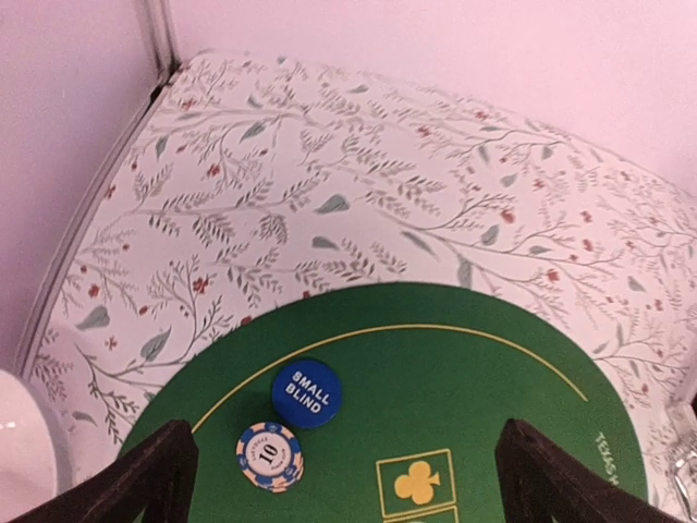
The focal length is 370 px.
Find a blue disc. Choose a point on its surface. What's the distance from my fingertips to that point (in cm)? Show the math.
Where the fingertips would meet: pixel (346, 444), depth: about 9.4 cm
Blue disc: pixel (306, 391), depth: about 24.7 cm
Forward = object depth - fingertip depth = 24.7 - 9.4 = 15.3 cm
Right of the fingertips: about -2.7 cm
Down from the fingertips: about 4.2 cm
Total distance = sqrt(forward^2 + right^2 + down^2) = sqrt(15.3^2 + (-2.7)^2 + 4.2^2) = 16.1 cm
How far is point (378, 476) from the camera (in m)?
0.228
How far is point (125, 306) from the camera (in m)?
0.258
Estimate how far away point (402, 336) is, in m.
0.277
